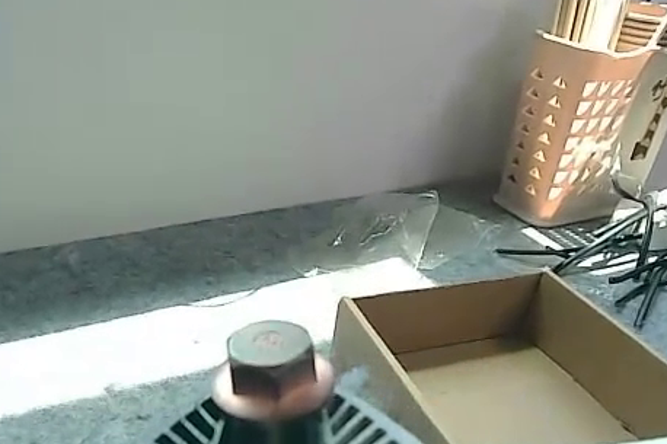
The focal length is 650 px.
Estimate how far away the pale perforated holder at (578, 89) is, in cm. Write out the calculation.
True size ≈ 15.2 cm
Edge pixels: (549, 225), (592, 50)
Apparent size = √((592 − 549)² + (225 − 50)²) = 180 px
Depth = focal length × true size / apparent size = 650 × 15.2 / 180 = 54.9 cm
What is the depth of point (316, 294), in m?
0.477
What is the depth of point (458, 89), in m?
0.623
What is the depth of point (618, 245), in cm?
57.3
